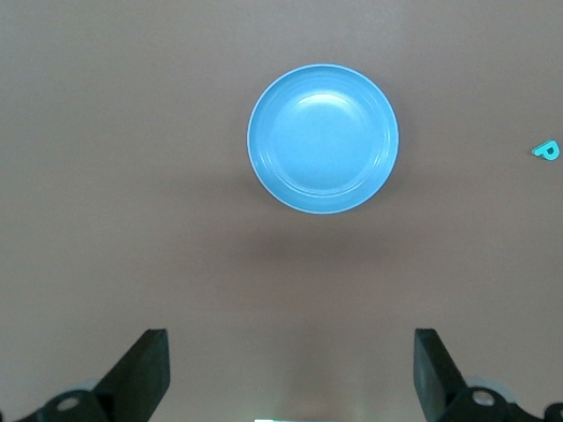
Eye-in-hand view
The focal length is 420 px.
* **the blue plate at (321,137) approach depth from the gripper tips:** 40.8 cm
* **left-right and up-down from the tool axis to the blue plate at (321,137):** 1.3 cm to the right, then 8.5 cm up
